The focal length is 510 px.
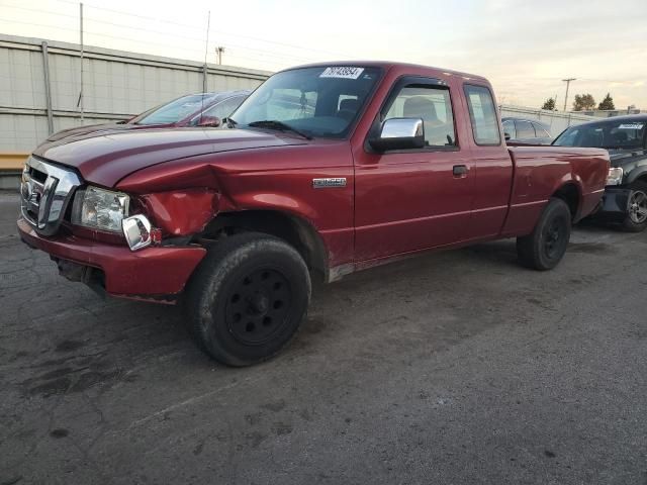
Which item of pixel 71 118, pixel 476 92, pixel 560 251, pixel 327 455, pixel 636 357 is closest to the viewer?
pixel 327 455

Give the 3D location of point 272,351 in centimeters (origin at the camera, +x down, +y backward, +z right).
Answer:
(67, -314, -31)

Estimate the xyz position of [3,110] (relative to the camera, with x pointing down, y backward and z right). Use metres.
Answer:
(-2.68, -10.37, -6.50)

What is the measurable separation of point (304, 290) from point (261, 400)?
754 mm

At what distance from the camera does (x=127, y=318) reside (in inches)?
146

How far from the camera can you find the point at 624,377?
3.12 metres

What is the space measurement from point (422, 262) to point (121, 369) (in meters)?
3.45

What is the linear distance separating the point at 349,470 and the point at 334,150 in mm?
1904

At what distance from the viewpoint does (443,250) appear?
14.3ft

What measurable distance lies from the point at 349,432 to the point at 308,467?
315 mm

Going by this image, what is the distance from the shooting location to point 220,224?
9.81 feet

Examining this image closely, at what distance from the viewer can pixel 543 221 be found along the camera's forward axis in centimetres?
519

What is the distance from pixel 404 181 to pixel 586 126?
6332mm

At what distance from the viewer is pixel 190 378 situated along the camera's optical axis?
9.64ft

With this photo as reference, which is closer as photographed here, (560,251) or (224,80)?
(560,251)

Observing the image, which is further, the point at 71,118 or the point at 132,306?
the point at 71,118

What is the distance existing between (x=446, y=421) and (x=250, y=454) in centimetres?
101

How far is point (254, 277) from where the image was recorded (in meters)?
2.97

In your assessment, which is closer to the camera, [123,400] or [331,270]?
[123,400]

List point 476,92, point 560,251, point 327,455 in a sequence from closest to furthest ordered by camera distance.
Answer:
1. point 327,455
2. point 476,92
3. point 560,251

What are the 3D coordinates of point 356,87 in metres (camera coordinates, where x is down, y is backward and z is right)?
(-1.11, -3.66, 0.24)

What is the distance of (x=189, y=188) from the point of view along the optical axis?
8.76 feet

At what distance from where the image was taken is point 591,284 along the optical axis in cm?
500
